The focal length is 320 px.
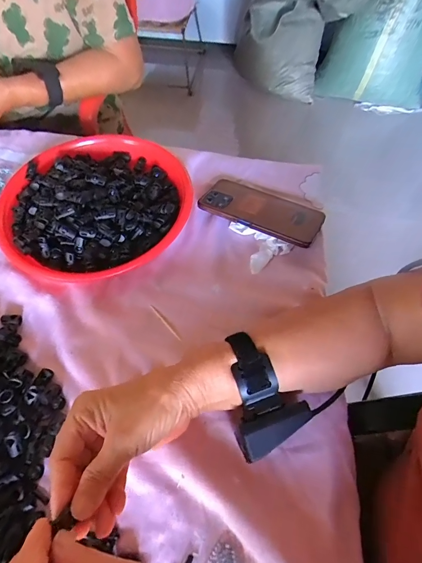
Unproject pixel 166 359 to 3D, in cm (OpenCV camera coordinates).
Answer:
(-4.9, 8.5, 35.0)

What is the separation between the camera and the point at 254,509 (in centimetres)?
28.4

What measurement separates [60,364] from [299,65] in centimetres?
148.5

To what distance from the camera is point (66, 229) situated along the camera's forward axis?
1.301ft

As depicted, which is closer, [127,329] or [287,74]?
[127,329]

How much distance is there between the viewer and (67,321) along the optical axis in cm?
37.1

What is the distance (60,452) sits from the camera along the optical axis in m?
0.24

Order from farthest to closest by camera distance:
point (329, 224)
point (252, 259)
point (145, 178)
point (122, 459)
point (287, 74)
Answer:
point (329, 224) > point (287, 74) > point (145, 178) > point (252, 259) > point (122, 459)

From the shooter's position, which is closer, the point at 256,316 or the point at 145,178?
the point at 256,316

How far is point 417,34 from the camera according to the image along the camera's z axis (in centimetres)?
117.2

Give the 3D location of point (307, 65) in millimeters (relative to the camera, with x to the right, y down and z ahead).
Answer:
(403, -899, 1341)

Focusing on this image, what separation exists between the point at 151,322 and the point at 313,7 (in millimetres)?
1461

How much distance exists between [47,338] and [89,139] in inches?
12.38

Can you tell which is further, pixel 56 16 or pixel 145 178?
pixel 56 16

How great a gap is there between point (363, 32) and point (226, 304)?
4.269 ft

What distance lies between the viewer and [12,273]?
0.40 meters

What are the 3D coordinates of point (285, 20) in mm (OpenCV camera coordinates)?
(276, -961, 1187)

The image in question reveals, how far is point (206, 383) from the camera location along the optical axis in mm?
277

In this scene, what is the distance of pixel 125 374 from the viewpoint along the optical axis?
1.119ft

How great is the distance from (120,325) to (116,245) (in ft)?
0.34

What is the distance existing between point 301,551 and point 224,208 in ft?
1.21

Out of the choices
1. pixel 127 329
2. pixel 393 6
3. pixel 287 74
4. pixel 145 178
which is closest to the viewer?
pixel 127 329

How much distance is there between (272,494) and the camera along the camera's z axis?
291mm
